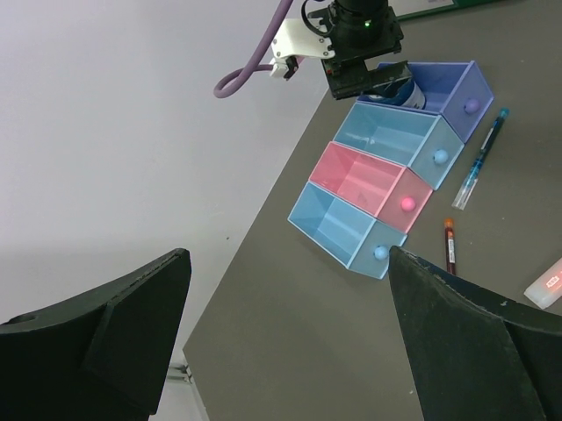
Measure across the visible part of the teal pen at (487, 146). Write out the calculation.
True size ≈ 13.9 cm
Opposite edges: (457, 208), (506, 109)
Size in the image = √((506 − 457)² + (208 − 109)²) = 110 px
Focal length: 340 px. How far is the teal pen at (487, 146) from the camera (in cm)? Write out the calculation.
Distance = focal length × true size / size in the image = 340 × 13.9 / 110 = 43.0 cm
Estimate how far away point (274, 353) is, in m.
0.580
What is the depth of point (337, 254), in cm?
48.1
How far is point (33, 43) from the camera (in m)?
0.482
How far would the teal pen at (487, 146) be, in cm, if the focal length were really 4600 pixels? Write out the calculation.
Distance = focal length × true size / size in the image = 4600 × 13.9 / 110 = 581.3 cm
